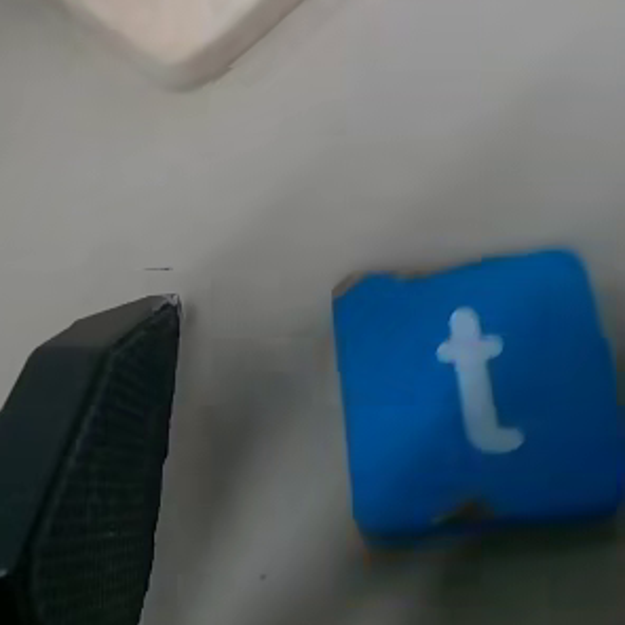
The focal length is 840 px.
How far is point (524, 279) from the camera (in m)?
0.100
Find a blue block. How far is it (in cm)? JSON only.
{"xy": [484, 417], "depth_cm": 9.3}
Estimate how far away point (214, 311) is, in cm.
10.9
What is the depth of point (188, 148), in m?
0.123
